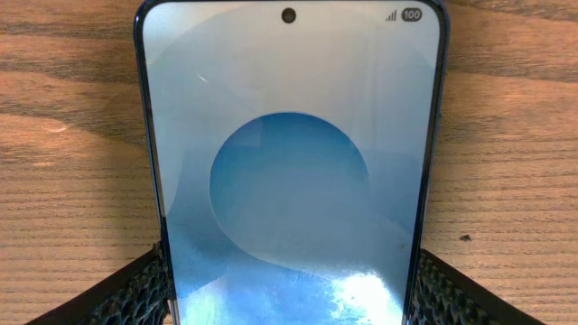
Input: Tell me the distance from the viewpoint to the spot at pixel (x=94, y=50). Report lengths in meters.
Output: 0.079 metres
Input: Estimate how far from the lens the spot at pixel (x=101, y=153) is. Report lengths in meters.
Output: 0.087 metres
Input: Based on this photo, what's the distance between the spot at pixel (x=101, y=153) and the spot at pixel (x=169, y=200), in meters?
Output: 0.027 metres
